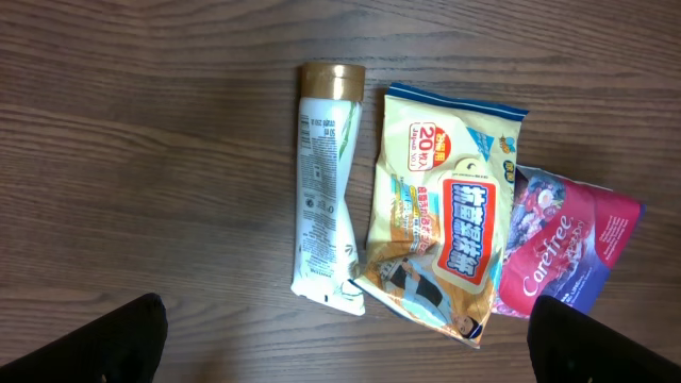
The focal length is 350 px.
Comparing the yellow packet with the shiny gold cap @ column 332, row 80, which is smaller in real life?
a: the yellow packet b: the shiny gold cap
b
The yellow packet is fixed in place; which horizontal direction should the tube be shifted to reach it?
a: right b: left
a
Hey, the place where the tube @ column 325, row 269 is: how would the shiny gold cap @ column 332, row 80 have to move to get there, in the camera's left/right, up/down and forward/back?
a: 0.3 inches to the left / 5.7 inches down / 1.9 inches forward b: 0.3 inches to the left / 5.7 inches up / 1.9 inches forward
a
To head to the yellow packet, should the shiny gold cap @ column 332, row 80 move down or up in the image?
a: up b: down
b
